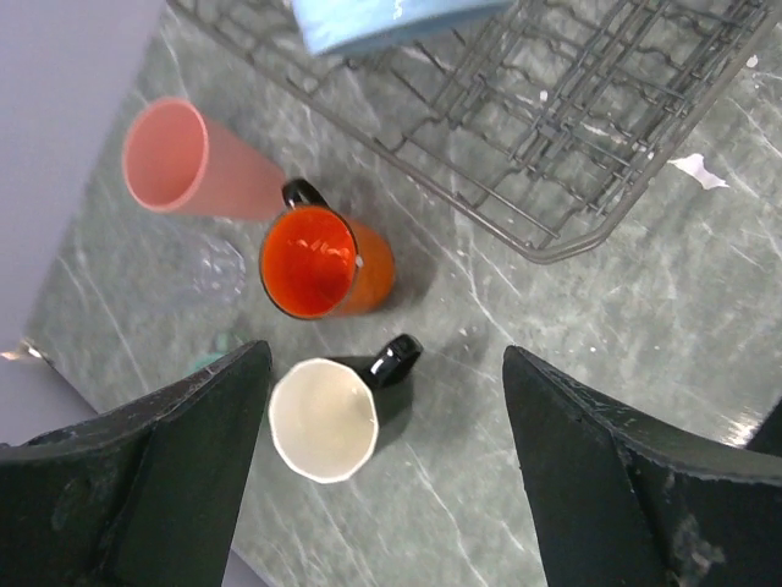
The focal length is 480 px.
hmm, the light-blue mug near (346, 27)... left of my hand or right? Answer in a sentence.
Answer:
Measured against the claw, the light-blue mug near (346, 27) lies left.
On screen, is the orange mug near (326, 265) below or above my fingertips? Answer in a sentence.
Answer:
In the image, the orange mug near (326, 265) is above the fingertips.
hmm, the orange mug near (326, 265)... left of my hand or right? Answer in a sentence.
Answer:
Measured against the claw, the orange mug near (326, 265) lies left.
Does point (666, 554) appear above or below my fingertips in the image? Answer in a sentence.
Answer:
In the image, point (666, 554) is below the fingertips.
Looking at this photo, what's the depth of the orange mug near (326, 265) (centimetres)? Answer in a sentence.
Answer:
The orange mug near (326, 265) sits 44.2 centimeters from the camera.
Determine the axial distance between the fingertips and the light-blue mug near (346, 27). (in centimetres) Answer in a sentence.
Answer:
The forward offset of the light-blue mug near (346, 27) from the gripper's fingertips along the tool axis is 11.0 centimeters.
